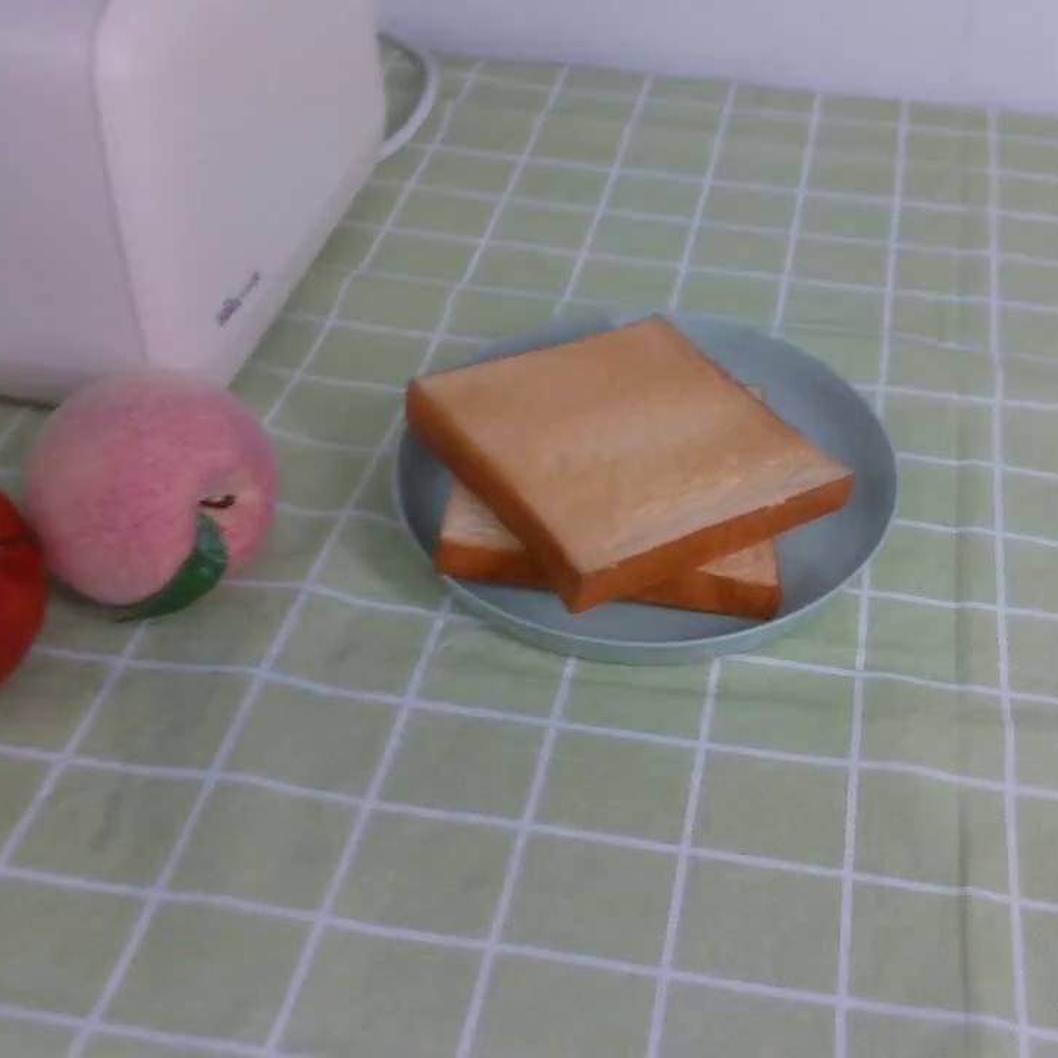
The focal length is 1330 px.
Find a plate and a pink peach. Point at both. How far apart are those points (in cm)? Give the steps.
Plate: pixel (629, 634), depth ≈ 44.7 cm
Pink peach: pixel (153, 453), depth ≈ 41.3 cm
Offset across the image ≈ 15.8 cm
Depth offset = 44.7 − 41.3 = 3.4 cm
Total distance = √(offset across the image² + depth offset²) = √(15.8² + 3.4²) = 16.2 cm
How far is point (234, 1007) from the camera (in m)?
0.353
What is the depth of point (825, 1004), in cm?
35.7
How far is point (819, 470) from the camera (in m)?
0.463
